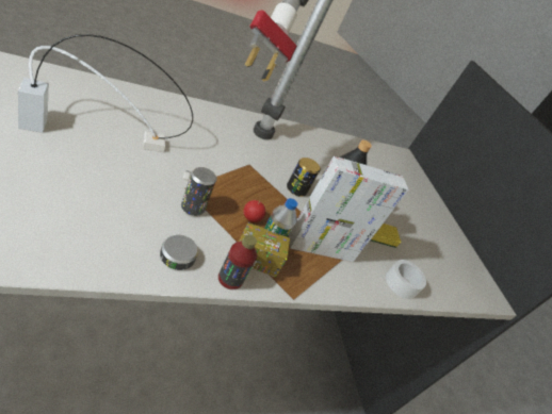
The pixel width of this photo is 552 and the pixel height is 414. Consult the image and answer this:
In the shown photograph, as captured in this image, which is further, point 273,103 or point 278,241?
point 273,103

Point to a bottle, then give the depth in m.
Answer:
[238,263], 0.922 m

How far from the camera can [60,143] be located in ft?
3.655

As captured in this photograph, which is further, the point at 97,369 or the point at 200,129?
the point at 97,369

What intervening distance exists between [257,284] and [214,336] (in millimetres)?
1024

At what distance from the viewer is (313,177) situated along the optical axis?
1283 millimetres

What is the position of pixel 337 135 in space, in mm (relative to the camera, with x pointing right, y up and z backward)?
(255, 298, -1731)

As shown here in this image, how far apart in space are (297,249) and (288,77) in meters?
0.592

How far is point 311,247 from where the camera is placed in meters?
1.153

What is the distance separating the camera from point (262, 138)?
1.491m

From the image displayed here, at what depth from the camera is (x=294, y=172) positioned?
1.299 meters

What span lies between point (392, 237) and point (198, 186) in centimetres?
64.2

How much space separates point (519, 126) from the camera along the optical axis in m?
1.389

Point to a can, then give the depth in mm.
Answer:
(198, 191), 1039 mm

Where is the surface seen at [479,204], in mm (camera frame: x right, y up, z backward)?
(732, 8, -1502)

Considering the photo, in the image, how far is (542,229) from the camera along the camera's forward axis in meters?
1.272

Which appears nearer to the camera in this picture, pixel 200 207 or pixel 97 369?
pixel 200 207

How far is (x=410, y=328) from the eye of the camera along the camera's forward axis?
5.713ft

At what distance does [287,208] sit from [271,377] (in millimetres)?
1152
